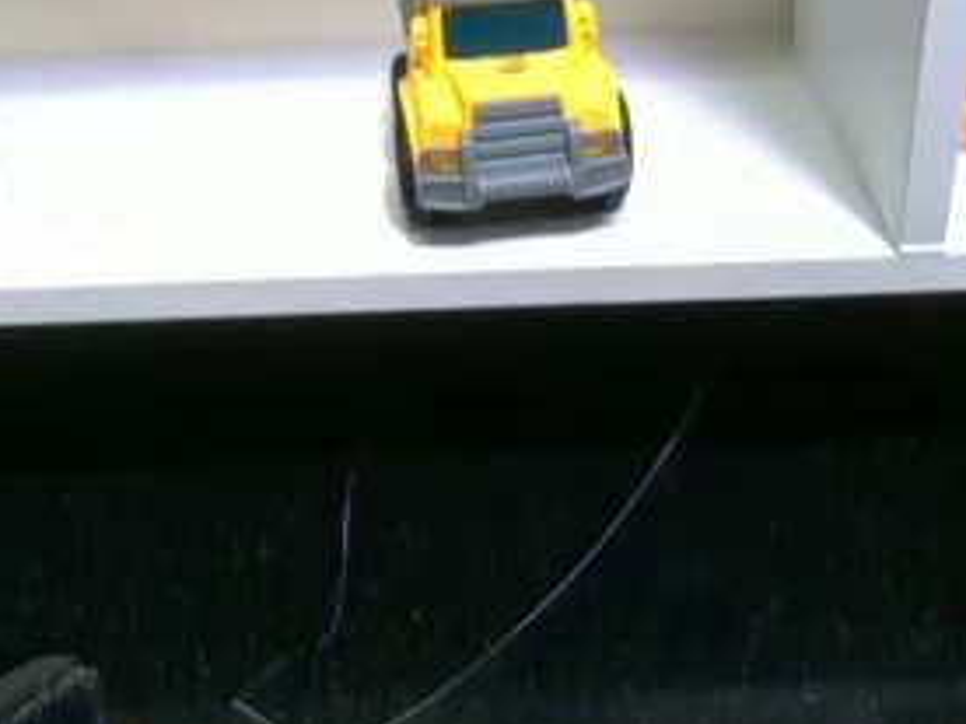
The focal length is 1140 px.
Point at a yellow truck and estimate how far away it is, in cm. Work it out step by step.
Position in the image: (512, 120)
Edges: (392, 71), (601, 54)
Span in the image = sqrt((601 - 392)^2 + (71 - 54)^2) = 210 px
Actual span: about 6.1 cm
Distance = focal length * actual span / span in the image = 1140 * 6.1 / 210 = 33.1 cm
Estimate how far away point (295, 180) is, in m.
0.36
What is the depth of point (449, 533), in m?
0.36
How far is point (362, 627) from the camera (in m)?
0.33
